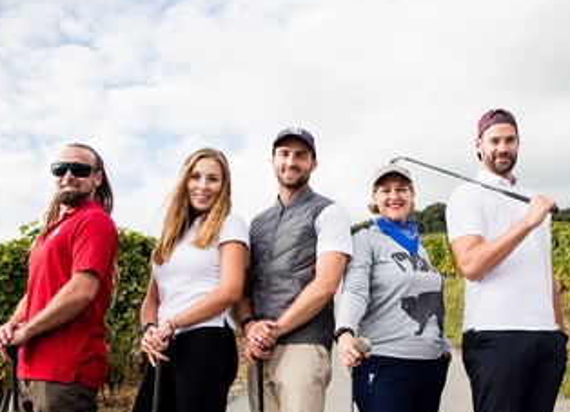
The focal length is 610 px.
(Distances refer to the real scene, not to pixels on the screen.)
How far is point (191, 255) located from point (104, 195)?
2.58ft

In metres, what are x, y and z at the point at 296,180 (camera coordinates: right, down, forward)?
(0.08, -0.13, 3.48)

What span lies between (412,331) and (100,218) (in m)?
1.77

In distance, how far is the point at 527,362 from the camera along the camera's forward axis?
285 cm

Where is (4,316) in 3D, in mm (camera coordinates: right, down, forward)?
(-2918, 1216, 7073)

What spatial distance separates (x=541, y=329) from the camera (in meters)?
2.91

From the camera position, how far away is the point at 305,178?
3.53 metres

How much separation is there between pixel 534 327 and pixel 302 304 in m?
1.20

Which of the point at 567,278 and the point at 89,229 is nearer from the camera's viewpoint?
the point at 89,229

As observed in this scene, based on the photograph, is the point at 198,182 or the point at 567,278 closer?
the point at 198,182

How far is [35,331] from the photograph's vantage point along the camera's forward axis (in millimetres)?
3310

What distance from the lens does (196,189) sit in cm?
355

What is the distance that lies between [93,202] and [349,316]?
1.57 meters

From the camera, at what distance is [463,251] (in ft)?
10.0

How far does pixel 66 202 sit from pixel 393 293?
1845mm

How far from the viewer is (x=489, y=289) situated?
304cm

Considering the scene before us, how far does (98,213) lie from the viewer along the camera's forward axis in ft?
11.6

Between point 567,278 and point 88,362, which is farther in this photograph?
point 567,278

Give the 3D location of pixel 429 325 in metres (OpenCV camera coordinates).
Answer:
(0.75, 0.63, 3.08)

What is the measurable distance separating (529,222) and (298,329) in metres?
1.30

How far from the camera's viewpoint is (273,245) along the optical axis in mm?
3401
